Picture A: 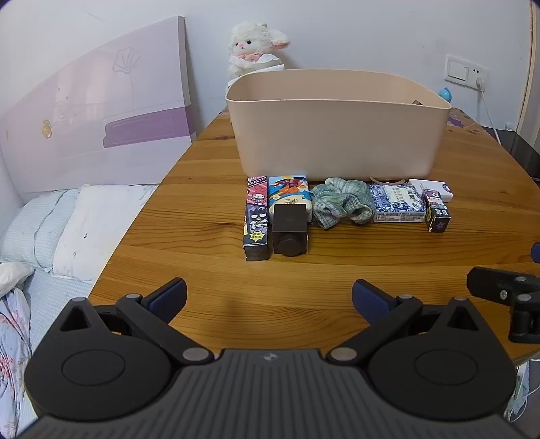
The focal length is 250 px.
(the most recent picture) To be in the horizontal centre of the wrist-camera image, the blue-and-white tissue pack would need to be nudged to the left.
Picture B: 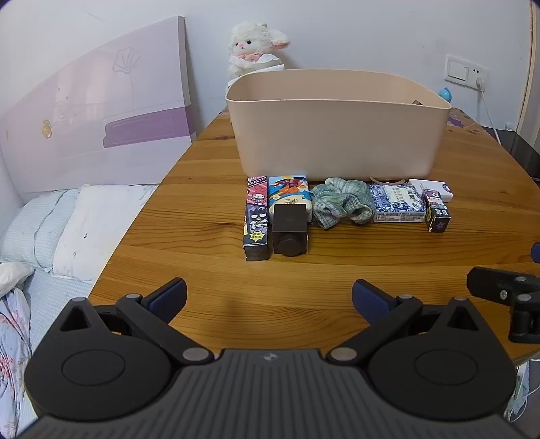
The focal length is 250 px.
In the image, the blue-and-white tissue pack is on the right.
